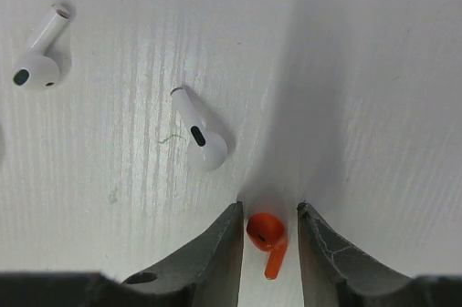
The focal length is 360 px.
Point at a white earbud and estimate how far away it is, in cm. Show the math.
Position in the image: (36, 73)
Edge pixels: (29, 89), (65, 10)
Apparent size = √((65 - 29)² + (89 - 10)²) = 87 px
Actual size ≈ 3.1 cm
Depth = focal length · actual size / apparent size = 360 · 3.1 / 87 = 12.8 cm
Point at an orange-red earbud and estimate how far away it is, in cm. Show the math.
Position in the image: (266, 230)
Edge pixels: (259, 248), (286, 237)
Apparent size = √((286 - 259)² + (248 - 237)²) = 29 px
Actual size ≈ 1.2 cm
Depth = focal length · actual size / apparent size = 360 · 1.2 / 29 = 14.9 cm
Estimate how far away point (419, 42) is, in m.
0.13
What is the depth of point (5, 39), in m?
0.13
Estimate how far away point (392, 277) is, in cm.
7.4
